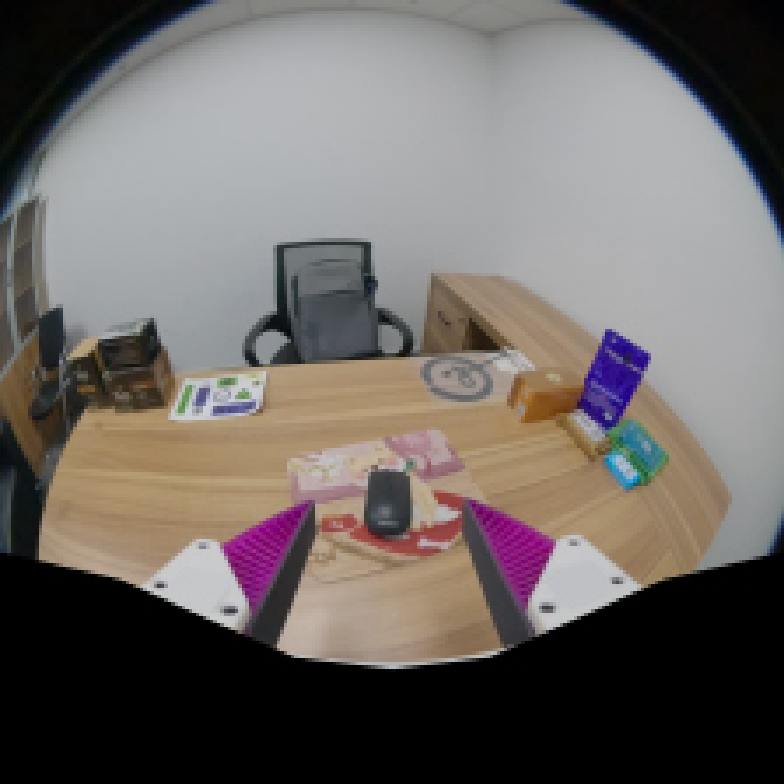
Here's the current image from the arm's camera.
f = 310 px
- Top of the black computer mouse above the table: 35 mm
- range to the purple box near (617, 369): 507 mm
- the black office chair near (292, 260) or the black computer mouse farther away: the black office chair
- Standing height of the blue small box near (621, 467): 26 mm
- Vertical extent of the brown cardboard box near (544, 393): 79 mm
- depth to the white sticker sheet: 539 mm
